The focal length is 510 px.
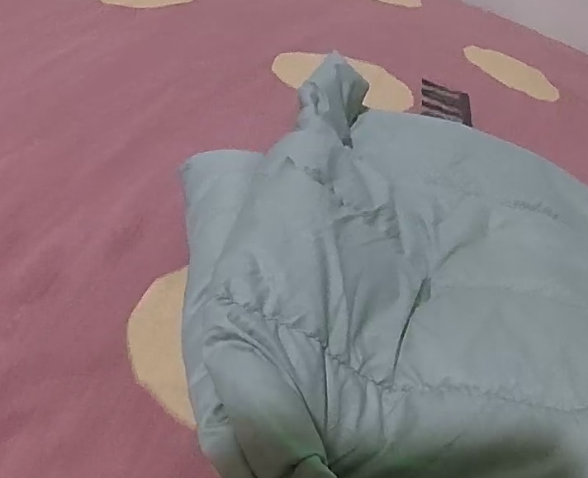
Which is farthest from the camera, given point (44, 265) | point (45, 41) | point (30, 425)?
point (45, 41)

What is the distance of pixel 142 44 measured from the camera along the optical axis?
0.37m

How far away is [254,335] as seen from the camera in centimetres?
12.4

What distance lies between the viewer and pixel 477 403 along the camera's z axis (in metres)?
0.12

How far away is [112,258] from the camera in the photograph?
19.7 cm

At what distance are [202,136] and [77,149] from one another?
68mm

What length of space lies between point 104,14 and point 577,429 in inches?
18.73

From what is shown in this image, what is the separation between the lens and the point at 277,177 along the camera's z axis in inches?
6.32

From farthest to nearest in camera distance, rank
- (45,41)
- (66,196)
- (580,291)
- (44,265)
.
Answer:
(45,41)
(66,196)
(44,265)
(580,291)

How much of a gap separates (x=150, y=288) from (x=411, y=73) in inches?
12.13

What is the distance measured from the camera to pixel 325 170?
0.16 meters

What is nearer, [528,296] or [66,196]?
[528,296]

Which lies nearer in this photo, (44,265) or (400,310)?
(400,310)

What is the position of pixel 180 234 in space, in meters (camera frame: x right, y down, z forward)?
(-0.048, -0.003, 0.214)

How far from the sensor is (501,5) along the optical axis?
2.241 ft

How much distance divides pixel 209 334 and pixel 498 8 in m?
0.76

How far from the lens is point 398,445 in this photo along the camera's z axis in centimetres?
11.0

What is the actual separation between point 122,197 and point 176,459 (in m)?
0.13

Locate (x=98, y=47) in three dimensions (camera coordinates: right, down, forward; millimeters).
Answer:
(-147, -157, 361)

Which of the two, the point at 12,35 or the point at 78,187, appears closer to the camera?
the point at 78,187

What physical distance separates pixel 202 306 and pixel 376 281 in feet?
0.16

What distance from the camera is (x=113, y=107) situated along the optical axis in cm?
29.0

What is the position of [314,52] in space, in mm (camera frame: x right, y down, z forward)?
(17, -153, 397)
